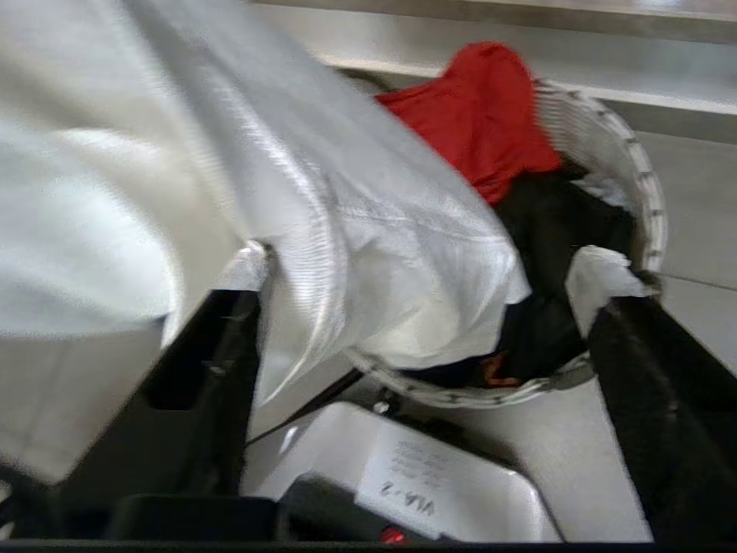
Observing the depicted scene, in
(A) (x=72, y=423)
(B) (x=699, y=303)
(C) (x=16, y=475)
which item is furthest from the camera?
(A) (x=72, y=423)

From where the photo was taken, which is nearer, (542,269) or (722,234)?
(542,269)

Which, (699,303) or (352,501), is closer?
(352,501)

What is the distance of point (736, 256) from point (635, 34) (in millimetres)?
376

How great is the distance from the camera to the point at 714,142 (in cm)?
78.1

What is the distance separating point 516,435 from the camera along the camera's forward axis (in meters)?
0.766

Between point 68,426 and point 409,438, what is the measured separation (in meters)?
0.776

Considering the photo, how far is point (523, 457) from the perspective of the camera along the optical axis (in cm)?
75.6

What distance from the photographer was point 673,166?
794 mm

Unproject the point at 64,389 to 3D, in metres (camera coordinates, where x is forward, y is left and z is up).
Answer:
(1.016, 0.614, -0.228)

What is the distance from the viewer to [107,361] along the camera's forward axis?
1.005 metres

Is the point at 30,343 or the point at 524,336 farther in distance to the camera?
the point at 30,343

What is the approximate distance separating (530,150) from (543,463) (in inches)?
19.05

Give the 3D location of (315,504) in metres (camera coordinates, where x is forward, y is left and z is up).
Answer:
(0.583, 0.062, -0.267)

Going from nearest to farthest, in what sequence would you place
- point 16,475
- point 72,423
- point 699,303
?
point 16,475 < point 699,303 < point 72,423

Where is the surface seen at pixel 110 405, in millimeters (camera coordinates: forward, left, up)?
(978, 503, -251)

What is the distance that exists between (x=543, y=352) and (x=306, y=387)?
1.654 feet

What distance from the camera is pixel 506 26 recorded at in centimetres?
67.9

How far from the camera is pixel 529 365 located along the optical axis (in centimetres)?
48.3

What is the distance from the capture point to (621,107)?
783mm

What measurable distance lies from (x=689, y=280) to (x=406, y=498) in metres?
0.549

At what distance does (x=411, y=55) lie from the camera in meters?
0.834

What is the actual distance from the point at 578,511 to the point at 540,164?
0.515 m
